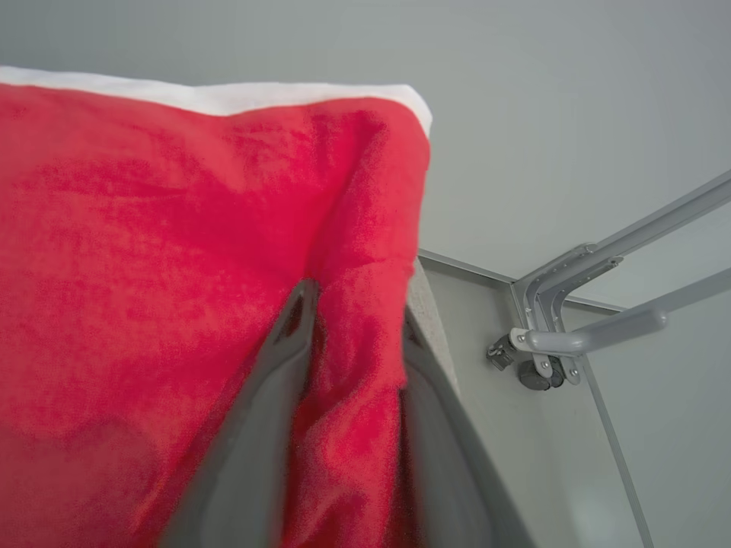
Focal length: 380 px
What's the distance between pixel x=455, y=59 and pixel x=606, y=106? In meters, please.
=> around 0.218 m
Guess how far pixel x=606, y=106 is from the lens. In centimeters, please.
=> around 47.1 cm
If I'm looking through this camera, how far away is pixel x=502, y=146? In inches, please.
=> around 20.1 in
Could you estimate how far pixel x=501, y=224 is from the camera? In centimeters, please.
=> around 65.2 cm
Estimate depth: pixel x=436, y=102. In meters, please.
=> around 0.445 m
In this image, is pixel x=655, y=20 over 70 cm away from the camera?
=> no
